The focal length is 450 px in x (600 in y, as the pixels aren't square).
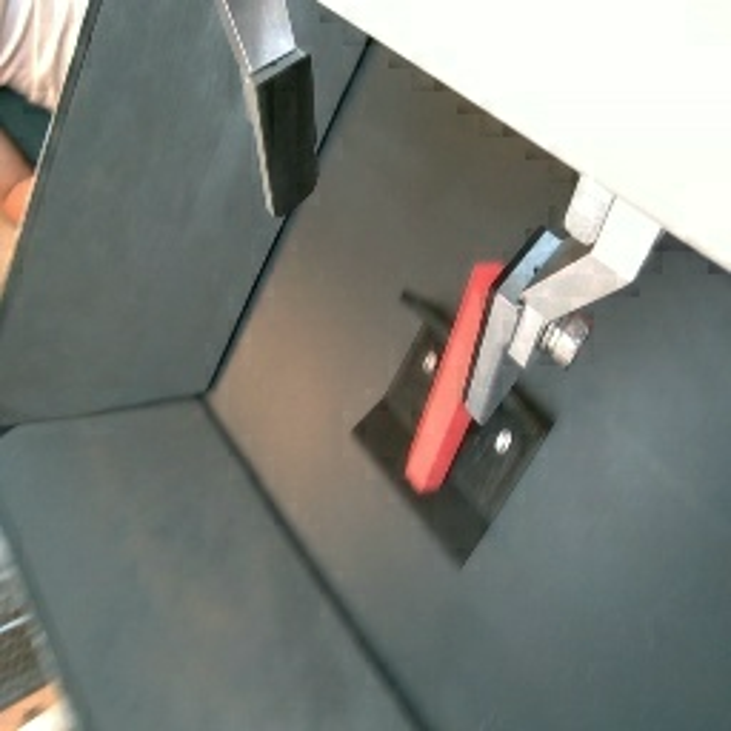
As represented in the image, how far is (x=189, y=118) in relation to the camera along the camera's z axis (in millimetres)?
409

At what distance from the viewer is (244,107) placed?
0.412 meters

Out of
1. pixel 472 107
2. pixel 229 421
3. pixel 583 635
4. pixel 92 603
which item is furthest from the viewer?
pixel 229 421

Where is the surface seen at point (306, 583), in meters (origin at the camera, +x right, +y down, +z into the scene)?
(-0.048, 0.156, 0.424)

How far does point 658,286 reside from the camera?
0.308 m

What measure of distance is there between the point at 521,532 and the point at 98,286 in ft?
1.414

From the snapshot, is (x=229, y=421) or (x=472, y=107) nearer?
(x=472, y=107)

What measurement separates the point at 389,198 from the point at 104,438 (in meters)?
0.357

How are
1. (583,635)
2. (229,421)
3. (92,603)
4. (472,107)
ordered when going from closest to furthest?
(583,635) → (472,107) → (92,603) → (229,421)

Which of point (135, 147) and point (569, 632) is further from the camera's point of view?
point (135, 147)

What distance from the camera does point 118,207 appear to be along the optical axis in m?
0.425

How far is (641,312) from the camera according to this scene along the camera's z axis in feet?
1.025

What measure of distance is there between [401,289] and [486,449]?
0.127m

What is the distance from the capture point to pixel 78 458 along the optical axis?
0.466m

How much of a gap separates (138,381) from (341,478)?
0.792 feet

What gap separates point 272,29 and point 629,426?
305 millimetres

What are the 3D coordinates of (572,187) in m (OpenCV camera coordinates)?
(0.162, -0.101, 0.334)

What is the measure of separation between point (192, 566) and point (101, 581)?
8.3 cm

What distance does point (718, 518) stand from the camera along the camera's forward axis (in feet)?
0.955

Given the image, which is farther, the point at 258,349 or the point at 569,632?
the point at 258,349

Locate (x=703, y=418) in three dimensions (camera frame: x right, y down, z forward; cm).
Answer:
(23.2, 2.7, 29.5)

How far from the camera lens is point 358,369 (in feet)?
1.368

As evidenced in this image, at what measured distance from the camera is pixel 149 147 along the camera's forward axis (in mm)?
412
